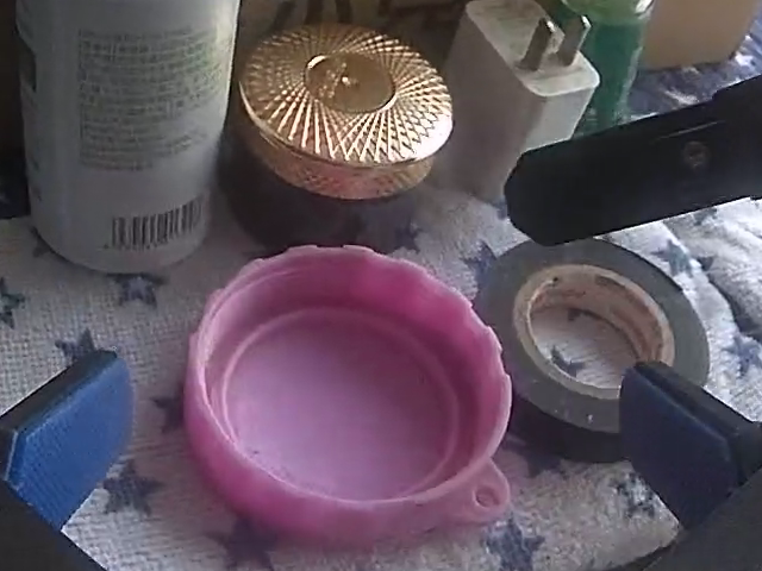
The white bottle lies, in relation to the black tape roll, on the left side of it in the image.
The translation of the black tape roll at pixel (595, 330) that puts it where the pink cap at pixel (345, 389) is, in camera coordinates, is 67 mm left, 6 mm down and 37 mm back.
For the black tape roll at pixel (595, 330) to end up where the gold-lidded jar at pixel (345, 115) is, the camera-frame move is 67 mm left, 57 mm up and 15 mm back.
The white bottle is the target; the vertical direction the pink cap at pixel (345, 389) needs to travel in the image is up.
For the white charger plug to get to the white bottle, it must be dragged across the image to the left.
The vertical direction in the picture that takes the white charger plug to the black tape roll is down.
